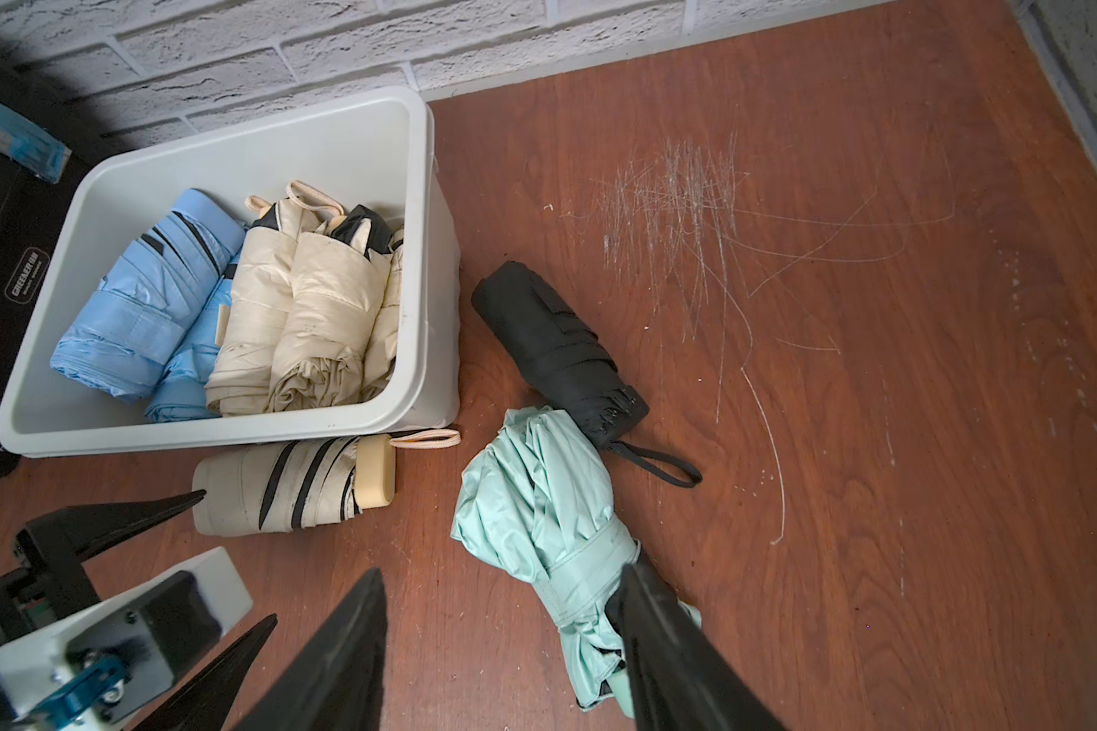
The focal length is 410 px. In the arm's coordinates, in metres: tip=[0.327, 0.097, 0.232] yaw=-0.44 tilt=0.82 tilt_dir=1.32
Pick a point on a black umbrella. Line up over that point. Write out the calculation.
Black umbrella: at (550, 342)
Spot straight below the gripper: (565, 545)
Error right in the picture ≈ -0.007 m
Error up in the picture ≈ 0.128 m
Picture right, in the arm's axes = (cos(yaw), sin(yaw)) = (cos(-0.44), sin(-0.44)) = (0.905, -0.426)
Picture up, in the arm's axes = (-sin(yaw), cos(yaw)) = (0.426, 0.905)
Move = error right * picture right + error up * picture up = -0.007 * (0.905, -0.426) + 0.128 * (0.426, 0.905) = (0.048, 0.119) m
New position = tip + move = (0.327, 0.097) + (0.048, 0.119) = (0.375, 0.216) m
Length of the move = sqrt(0.048^2 + 0.119^2) = 0.128 m
Lined up before moving (within 0.02 m)? 0.128 >= 0.02, so no
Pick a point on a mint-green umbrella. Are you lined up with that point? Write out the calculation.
Mint-green umbrella: at (538, 506)
Spot straight below the gripper: (565, 545)
Error right in the picture ≈ -0.016 m
Error up in the picture ≈ 0.021 m
Picture right, in the arm's axes = (cos(yaw), sin(yaw)) = (cos(-0.44), sin(-0.44)) = (0.905, -0.426)
Picture up, in the arm's axes = (-sin(yaw), cos(yaw)) = (0.426, 0.905)
Move = error right * picture right + error up * picture up = -0.016 * (0.905, -0.426) + 0.021 * (0.426, 0.905) = (-0.006, 0.026) m
New position = tip + move = (0.327, 0.097) + (-0.006, 0.026) = (0.321, 0.123) m
Length of the move = sqrt((-0.006)^2 + 0.026^2) = 0.027 m
Lined up (within 0.02 m)? 0.027 >= 0.02, so no
